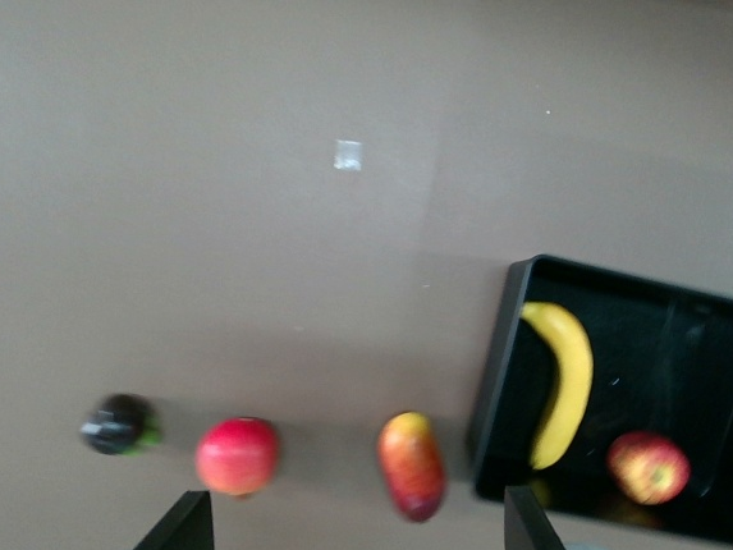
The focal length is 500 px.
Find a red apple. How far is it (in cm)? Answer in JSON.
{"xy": [649, 467], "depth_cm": 51.7}
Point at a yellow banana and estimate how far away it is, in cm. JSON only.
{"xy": [551, 320], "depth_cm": 52.1}
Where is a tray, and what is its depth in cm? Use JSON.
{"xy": [697, 367], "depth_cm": 56.7}
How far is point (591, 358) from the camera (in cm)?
56.1
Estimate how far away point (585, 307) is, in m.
0.552
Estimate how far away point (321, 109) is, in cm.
51.2
